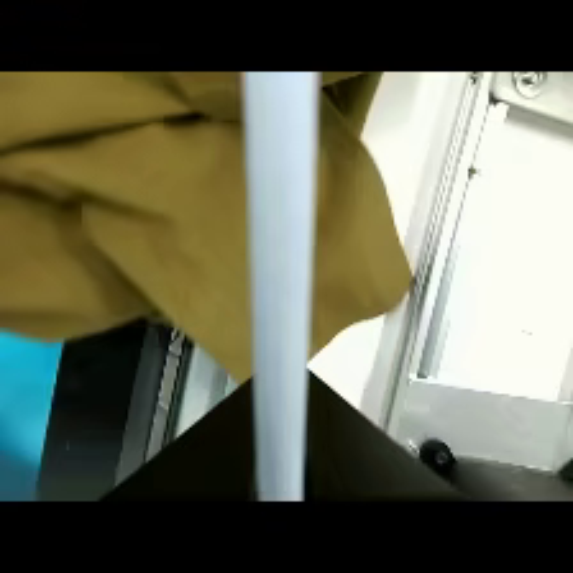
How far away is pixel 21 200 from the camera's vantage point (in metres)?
0.29

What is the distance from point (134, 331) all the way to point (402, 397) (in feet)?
0.54

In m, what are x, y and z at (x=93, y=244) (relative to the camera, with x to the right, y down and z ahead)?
(-0.085, -0.025, 0.300)

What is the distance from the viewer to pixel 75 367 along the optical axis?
324 millimetres

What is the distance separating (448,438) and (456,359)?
4.9 cm

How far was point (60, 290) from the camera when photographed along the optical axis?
0.963 feet

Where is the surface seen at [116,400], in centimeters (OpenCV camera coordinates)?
(-8.2, 5.8, 33.3)

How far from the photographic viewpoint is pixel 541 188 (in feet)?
1.23

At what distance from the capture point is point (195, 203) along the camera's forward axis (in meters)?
0.31

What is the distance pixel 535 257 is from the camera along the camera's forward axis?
0.38 metres

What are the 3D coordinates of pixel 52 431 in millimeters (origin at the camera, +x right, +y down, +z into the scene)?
(-115, 73, 328)

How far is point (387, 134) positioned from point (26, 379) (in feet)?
0.78

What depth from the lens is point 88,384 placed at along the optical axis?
12.89 inches

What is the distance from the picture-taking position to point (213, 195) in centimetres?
30.9

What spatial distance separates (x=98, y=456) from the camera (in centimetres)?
33.6

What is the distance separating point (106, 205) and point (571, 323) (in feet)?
0.98

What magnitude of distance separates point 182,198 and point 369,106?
0.12 meters

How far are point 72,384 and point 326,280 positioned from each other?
148mm
